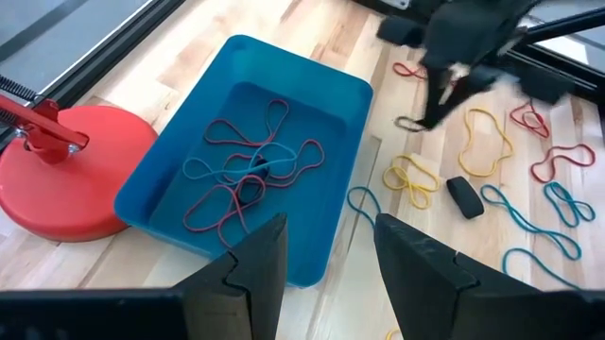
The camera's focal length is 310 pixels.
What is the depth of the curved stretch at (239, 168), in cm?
37.5
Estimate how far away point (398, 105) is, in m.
0.463
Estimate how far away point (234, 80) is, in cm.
41.6
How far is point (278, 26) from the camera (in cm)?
49.8
